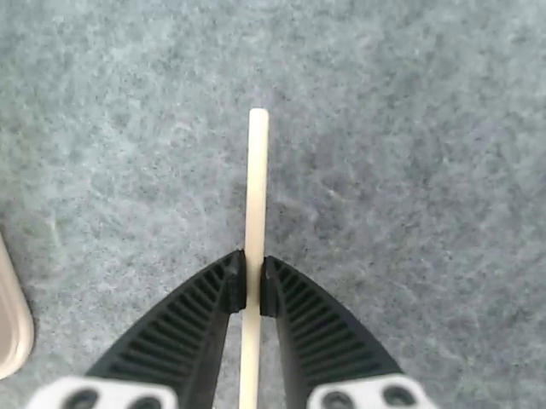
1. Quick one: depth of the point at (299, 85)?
about 140 millimeters
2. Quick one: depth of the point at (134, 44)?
about 158 millimeters
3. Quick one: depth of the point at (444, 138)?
about 128 millimeters
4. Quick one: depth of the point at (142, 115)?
about 157 millimeters
